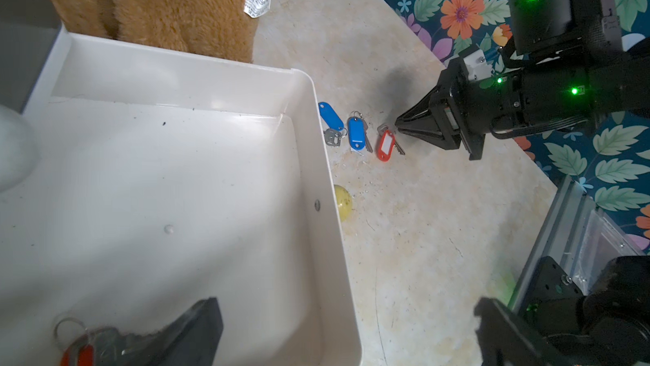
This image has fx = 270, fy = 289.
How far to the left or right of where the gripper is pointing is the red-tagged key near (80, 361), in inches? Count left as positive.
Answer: +5.5
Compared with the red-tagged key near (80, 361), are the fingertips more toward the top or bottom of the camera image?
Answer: top
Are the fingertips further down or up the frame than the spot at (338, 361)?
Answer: up
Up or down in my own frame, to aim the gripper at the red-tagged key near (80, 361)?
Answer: down
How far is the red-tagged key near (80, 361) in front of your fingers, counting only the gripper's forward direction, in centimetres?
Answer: 1.8
